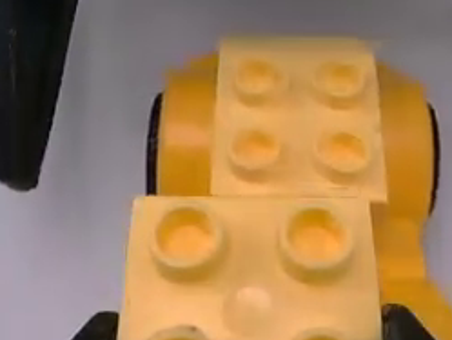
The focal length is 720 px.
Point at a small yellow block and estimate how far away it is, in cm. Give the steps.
Location: (296, 120)
Edges: (215, 120), (380, 120)
Span in pixels = 380 - 215 = 165 px
True span: about 3.1 cm
Depth = focal length * true span / span in pixels = 720 * 3.1 / 165 = 13.5 cm
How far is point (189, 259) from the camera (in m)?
0.092
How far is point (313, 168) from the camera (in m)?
0.128
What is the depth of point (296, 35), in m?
0.200
